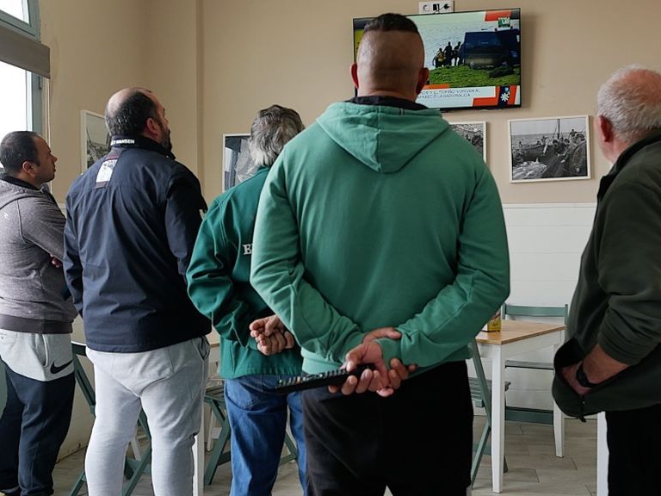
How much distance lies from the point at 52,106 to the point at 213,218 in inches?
97.6

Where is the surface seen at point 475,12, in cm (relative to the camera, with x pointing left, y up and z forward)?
(-104, 168, 474)

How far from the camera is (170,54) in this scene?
5.27 meters

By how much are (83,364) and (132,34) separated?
2.46m

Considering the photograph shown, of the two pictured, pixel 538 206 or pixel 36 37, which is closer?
pixel 36 37

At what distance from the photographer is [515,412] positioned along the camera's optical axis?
3.83 m

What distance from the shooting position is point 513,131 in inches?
188

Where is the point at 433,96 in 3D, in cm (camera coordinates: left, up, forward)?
(-75, 111, 487)

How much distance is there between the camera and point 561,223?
15.3ft

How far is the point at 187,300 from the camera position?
221 centimetres

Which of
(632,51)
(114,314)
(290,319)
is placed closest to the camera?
(290,319)

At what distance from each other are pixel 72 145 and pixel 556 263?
3307 mm

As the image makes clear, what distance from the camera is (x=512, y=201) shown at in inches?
189

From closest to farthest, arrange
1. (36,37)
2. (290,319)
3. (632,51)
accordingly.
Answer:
1. (290,319)
2. (36,37)
3. (632,51)

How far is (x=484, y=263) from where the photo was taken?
1.34 metres

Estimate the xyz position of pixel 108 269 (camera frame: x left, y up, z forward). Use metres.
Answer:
(0.70, -0.07, 2.17)

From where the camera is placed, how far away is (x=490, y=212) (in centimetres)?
137

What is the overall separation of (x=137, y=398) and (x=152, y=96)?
1.01 metres

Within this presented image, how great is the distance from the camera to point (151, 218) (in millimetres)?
2126

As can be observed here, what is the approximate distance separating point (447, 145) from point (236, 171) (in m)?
4.05

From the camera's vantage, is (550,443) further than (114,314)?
Yes

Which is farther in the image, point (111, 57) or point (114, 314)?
point (111, 57)

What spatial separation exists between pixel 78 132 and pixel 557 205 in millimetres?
3226
